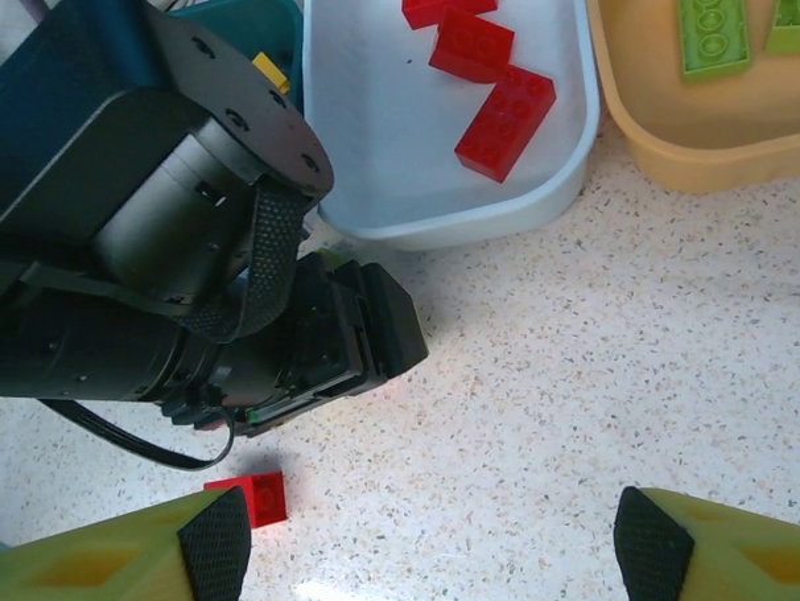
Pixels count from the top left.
### If you edit the photo so the green brick at (x=714, y=25) and the red cube at (x=473, y=46) trade places, would the green brick at (x=714, y=25) then be on the left or right of the red cube at (x=473, y=46)? Answer in JSON.
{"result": "left"}

### Would a rightward sideways sweep of the gripper, in the camera's view, be the direction that could clip the green brick at (x=714, y=25)? Answer in JSON.
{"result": "yes"}

